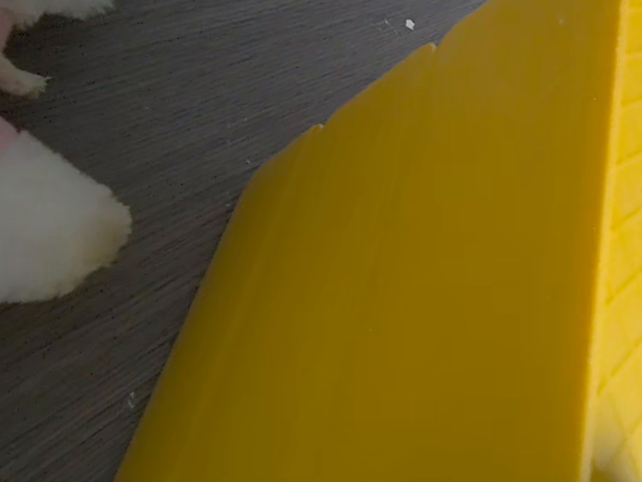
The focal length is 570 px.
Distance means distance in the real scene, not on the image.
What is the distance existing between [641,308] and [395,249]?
0.066 metres

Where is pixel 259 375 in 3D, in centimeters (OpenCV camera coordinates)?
(-1.5, 3.7, 18.9)

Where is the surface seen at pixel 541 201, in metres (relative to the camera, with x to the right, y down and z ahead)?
(0.042, -0.007, 0.105)

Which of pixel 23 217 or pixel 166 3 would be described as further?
pixel 166 3

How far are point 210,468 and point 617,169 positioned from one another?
5.77 inches

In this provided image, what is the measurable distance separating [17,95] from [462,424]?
240 mm

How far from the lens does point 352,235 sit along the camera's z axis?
0.175 meters

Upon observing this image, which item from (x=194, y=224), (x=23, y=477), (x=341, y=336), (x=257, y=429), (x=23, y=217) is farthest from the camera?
(x=194, y=224)

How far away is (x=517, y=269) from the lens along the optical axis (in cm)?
10.3

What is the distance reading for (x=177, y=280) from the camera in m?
0.289

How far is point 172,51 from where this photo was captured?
0.310 metres

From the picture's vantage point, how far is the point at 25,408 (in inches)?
10.09

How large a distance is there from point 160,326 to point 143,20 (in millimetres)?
135

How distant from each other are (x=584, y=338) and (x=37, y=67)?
26.3cm

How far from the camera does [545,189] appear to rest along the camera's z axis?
0.105m

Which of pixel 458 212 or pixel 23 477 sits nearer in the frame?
pixel 458 212

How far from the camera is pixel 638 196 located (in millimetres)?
105

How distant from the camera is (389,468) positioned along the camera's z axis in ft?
0.372

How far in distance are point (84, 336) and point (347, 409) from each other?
0.531 feet

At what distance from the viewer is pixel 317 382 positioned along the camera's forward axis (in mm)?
155

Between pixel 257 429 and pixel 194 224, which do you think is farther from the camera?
pixel 194 224

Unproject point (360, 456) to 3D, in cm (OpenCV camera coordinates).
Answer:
(0.9, 4.1, 12.4)

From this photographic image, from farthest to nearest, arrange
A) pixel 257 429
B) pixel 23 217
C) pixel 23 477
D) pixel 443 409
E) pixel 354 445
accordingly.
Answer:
pixel 23 477 > pixel 23 217 > pixel 257 429 > pixel 354 445 > pixel 443 409
